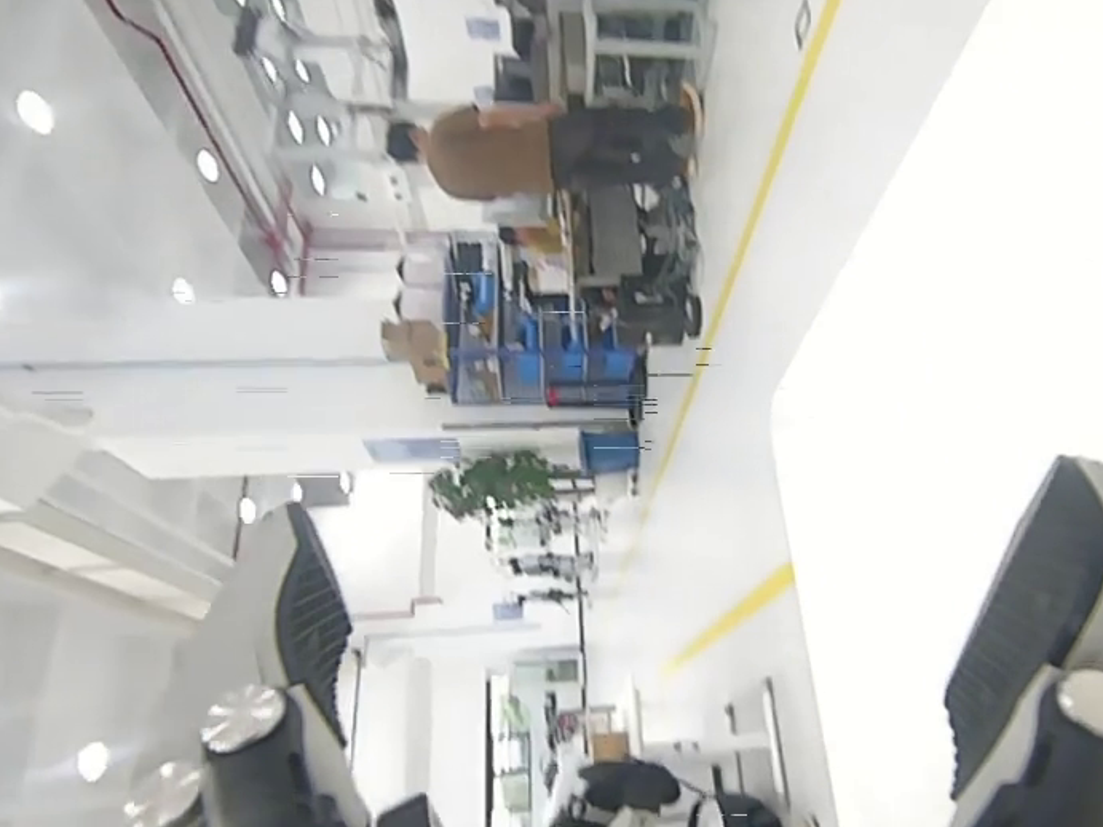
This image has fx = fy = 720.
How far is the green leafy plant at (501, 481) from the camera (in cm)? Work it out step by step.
Actual span: about 111.7 cm
Endpoints: (433, 497), (551, 470)
Apparent span = sqrt((551 - 433)^2 + (497 - 470)^2) = 121 px
Depth = focal length * actual span / apparent span = 720 * 111.7 / 121 = 664.7 cm
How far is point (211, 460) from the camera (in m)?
5.44
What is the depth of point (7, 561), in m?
4.82
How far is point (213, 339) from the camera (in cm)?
520.0
